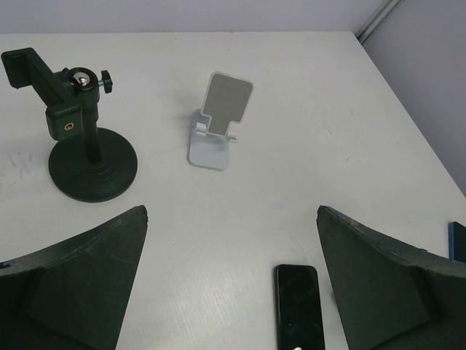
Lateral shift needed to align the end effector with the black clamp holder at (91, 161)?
Estimate: 18.9 centimeters to the left.

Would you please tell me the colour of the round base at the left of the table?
The round base is black.

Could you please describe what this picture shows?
A robot gripper's two dark fingers are open over a pale table with a black clamp-like stand on a round base, a small folding stand with a grey pad, and a black rectangular object.

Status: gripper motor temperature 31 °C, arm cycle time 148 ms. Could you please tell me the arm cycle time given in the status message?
148 ms

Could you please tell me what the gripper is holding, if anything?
Nothing; it is empty

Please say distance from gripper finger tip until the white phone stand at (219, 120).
It's 30.0 centimeters.

